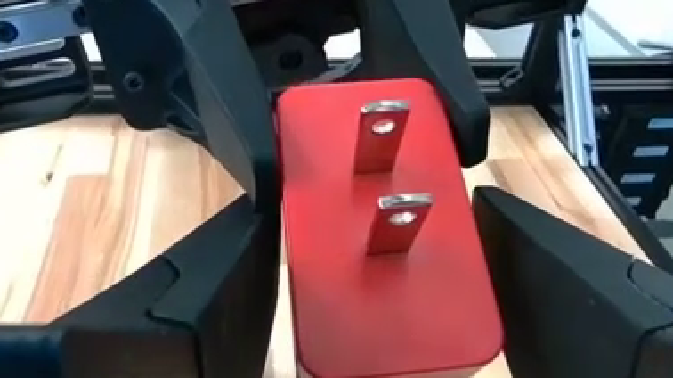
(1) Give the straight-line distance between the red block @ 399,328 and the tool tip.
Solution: It measures 2.9 centimetres.
